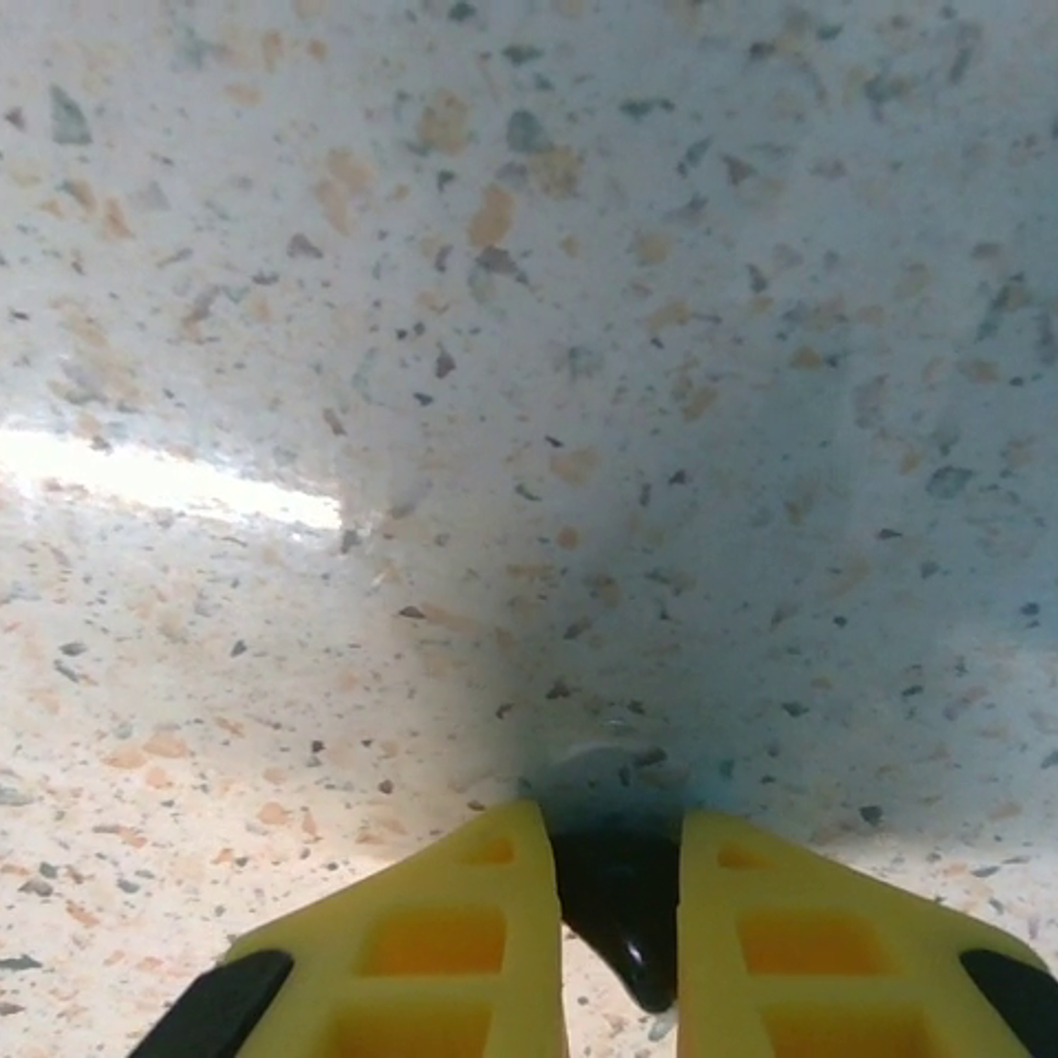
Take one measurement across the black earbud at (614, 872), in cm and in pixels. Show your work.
Physical span ≈ 1.7 cm
Endpoints: (614, 816), (614, 975)
Span in the image = 975 - 816 = 159 px
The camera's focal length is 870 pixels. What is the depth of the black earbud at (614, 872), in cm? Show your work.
Depth = focal length × physical span / span in the image = 870 × 1.7 / 159 = 9.3 cm
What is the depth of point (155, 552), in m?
0.078
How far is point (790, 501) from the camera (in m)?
0.076
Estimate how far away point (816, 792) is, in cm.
9.2
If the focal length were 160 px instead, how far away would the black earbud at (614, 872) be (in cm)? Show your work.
Depth = focal length × physical span / span in the image = 160 × 1.7 / 159 = 1.7 cm
